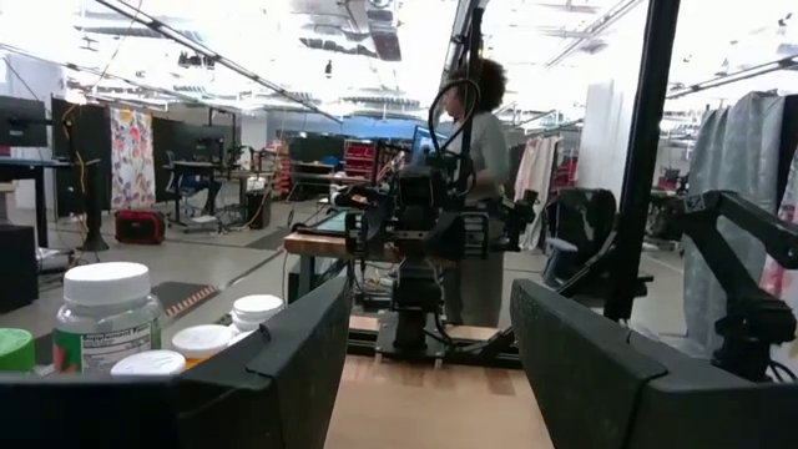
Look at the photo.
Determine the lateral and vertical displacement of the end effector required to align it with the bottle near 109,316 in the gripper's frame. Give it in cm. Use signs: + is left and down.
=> (+21, +9)
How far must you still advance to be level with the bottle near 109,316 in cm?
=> 14
